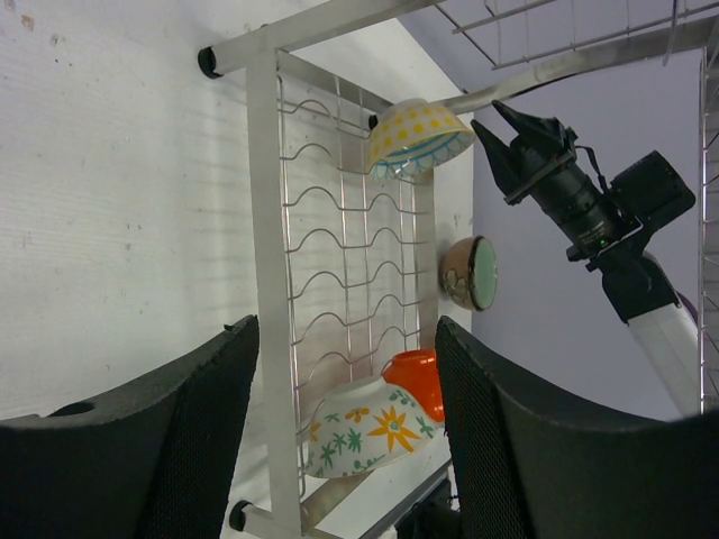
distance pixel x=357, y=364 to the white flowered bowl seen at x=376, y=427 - 19.1 cm
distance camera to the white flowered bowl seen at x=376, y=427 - 33.8 cm
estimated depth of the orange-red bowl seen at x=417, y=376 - 46.4 cm
